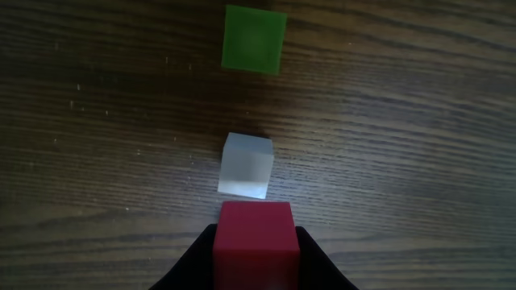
Grasp planning: width of the whitish translucent cube near x=245, y=164, in centimeters? Number only.
2.7
Camera distance of the green cube near x=254, y=39, in centimeters? Number only.
11.4
Not the pixel distance, the real one: how far is the green cube near x=254, y=39 from the whitish translucent cube near x=245, y=164, in centimeters? Number only.
6.2
For the whitish translucent cube near x=245, y=164 and the red cube near x=255, y=229, which is farther from the camera?
whitish translucent cube
